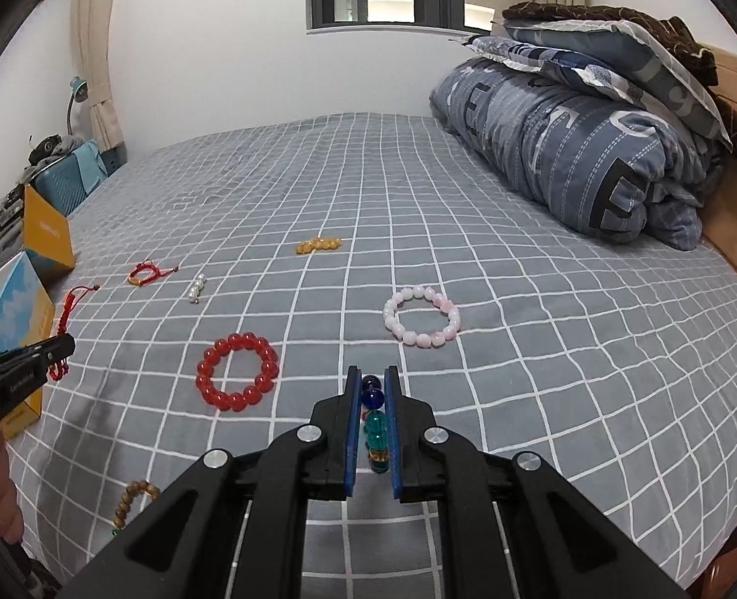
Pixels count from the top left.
Q1. how far away is the point at x=414, y=472 from the camera in this shot
Round it.
A1. 6 centimeters

Q2. The point at x=288, y=237 nearer to the lens than the point at x=592, y=273? Write 1 for yes and 0 for no.
A2. 0

Q3. Say how far the point at x=133, y=252 is from the point at x=414, y=472. Round it.
A3. 57 centimeters

